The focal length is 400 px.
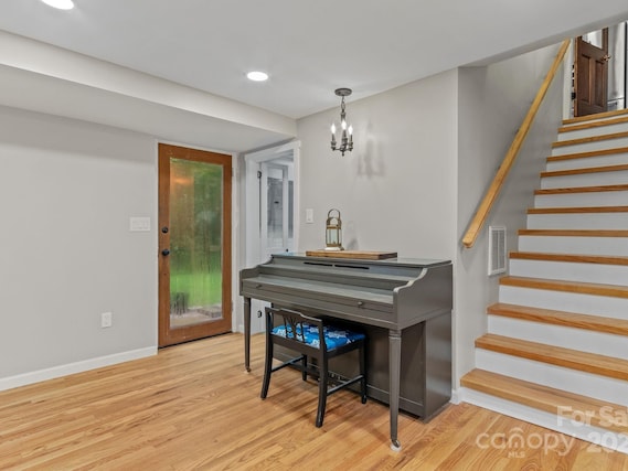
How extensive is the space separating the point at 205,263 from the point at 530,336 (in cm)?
298

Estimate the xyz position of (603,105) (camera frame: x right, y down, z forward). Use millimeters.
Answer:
(3729, -1679, 5069)

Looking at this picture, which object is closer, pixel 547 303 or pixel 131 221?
pixel 547 303

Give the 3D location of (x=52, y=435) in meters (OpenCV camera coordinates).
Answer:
(-1.47, 1.12, 2.24)

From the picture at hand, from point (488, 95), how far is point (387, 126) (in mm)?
740

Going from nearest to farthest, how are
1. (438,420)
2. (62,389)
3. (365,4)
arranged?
(365,4), (438,420), (62,389)

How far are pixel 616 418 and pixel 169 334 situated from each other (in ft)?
11.4

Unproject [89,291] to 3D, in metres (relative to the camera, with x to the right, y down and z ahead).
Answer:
(-1.83, 0.46, 3.26)

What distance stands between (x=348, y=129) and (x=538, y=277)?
186 centimetres

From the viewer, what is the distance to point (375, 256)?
263cm

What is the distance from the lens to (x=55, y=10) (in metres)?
1.93

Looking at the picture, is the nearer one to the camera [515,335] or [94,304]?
[515,335]

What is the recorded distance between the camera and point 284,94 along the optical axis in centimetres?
305

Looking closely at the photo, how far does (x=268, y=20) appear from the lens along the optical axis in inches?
79.8

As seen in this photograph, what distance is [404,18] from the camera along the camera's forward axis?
200 centimetres

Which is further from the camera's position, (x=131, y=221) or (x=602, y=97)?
(x=602, y=97)

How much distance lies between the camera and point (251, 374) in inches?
122

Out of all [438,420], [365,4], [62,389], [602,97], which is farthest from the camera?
[602,97]

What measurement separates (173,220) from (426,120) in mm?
2483

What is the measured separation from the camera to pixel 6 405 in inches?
103

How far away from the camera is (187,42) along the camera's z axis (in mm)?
2248

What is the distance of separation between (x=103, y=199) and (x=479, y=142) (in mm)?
2987

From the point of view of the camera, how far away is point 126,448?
6.90 feet
